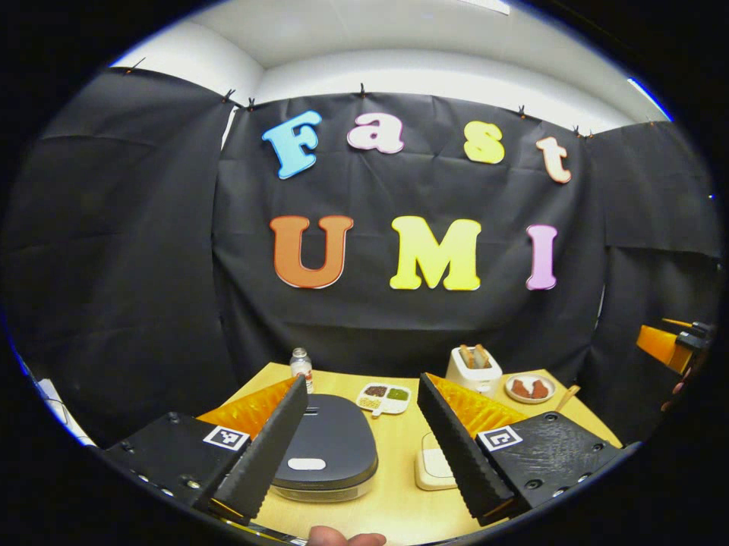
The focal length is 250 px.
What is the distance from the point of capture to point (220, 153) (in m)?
0.85

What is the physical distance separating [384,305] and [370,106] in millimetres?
1004

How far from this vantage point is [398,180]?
2.883ft

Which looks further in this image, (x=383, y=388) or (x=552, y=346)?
(x=552, y=346)

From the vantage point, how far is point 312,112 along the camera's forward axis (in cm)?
85.8

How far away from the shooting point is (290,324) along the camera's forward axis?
2.949 feet

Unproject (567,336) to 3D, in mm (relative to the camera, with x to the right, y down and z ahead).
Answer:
(990, 351, 834)

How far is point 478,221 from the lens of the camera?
2.943 ft

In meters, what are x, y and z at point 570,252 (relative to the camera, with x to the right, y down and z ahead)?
(0.995, -0.114, 0.854)

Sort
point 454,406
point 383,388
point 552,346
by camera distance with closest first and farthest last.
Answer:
point 454,406 < point 383,388 < point 552,346

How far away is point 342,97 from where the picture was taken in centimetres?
86.2

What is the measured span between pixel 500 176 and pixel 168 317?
1.52 metres

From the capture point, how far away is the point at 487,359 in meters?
0.55

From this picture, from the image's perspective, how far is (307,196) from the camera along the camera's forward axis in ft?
2.94

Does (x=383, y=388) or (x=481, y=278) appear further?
(x=481, y=278)

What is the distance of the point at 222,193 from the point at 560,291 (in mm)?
1604

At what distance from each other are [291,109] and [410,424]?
1.46m

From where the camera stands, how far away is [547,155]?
2.844 ft

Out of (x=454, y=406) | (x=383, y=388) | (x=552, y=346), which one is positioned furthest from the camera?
(x=552, y=346)

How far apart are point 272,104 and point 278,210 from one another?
680 mm

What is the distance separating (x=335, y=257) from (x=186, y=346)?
28.92 inches

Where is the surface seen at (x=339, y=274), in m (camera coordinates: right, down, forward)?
(-0.094, 0.008, 0.893)

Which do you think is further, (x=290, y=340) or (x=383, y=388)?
(x=290, y=340)
